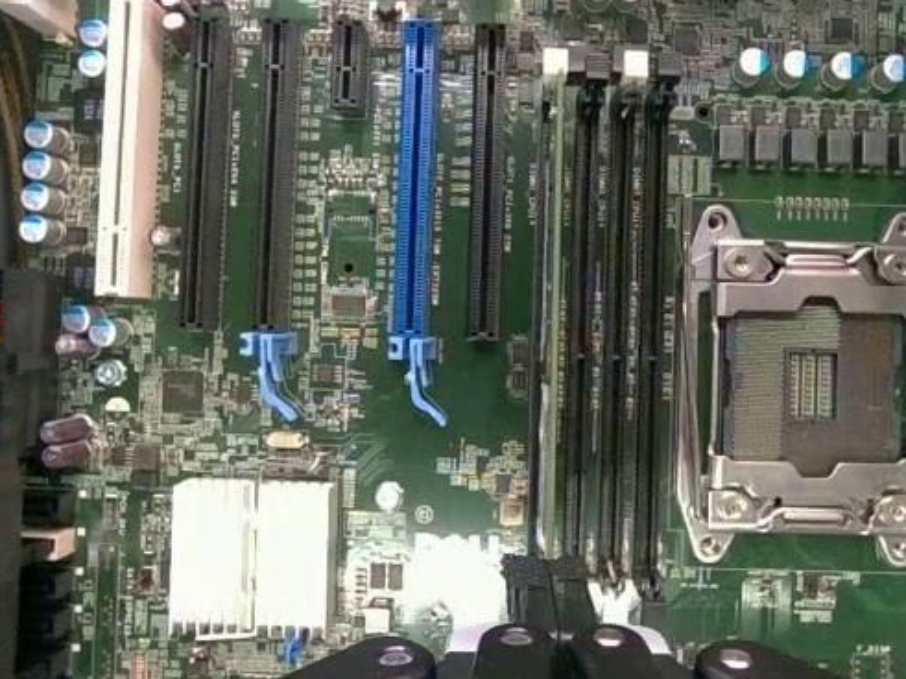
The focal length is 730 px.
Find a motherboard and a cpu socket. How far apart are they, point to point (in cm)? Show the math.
Motherboard: at (589, 218), depth ≈ 21.5 cm
Cpu socket: at (814, 410), depth ≈ 21.2 cm
Offset across the image ≈ 8.7 cm
Depth offset = 21.5 - 21.2 = 0.3 cm
Straight-line distance = sqrt(offset across the image^2 + depth offset^2) = sqrt(8.7^2 + 0.3^2) = 8.7 cm
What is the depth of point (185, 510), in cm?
20.3
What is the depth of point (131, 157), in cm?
20.1
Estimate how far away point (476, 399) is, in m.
0.21
